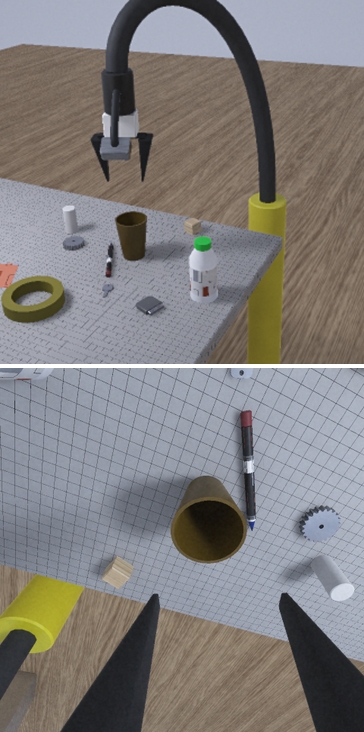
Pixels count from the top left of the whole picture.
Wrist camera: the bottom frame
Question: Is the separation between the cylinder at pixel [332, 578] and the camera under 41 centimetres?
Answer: Yes

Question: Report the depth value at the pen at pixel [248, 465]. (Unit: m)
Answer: From the viewpoint of this photo, the pen at pixel [248, 465] is 0.252 metres away.

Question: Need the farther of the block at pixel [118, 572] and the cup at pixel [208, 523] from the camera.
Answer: Of the pair the block at pixel [118, 572] and the cup at pixel [208, 523], the one farther out is the block.

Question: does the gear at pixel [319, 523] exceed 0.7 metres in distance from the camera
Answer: No

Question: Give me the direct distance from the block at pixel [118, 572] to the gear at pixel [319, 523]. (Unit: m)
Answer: The direct distance between the block at pixel [118, 572] and the gear at pixel [319, 523] works out to 0.255 metres.

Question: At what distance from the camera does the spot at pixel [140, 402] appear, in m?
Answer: The spot at pixel [140, 402] is at a depth of 0.237 metres.

